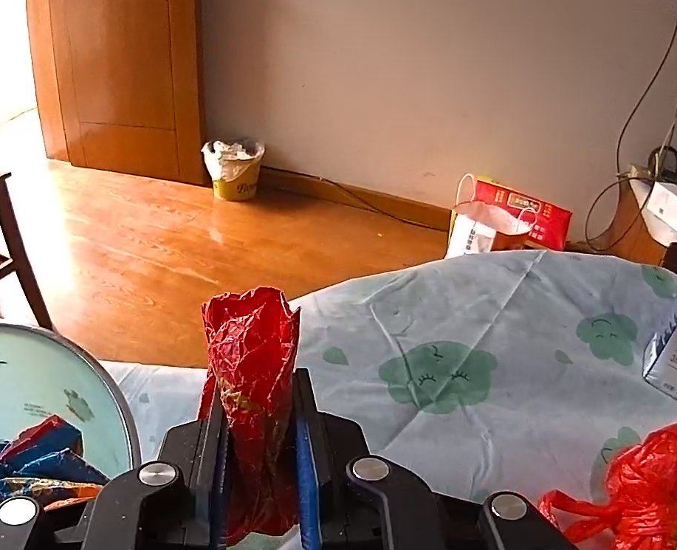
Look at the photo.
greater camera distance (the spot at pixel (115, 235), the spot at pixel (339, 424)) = The spot at pixel (115, 235).
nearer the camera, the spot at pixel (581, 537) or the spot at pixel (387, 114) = The spot at pixel (581, 537).
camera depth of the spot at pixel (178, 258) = 1.36 m.
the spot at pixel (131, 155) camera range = 1.79 m.
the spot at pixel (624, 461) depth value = 0.17 m.
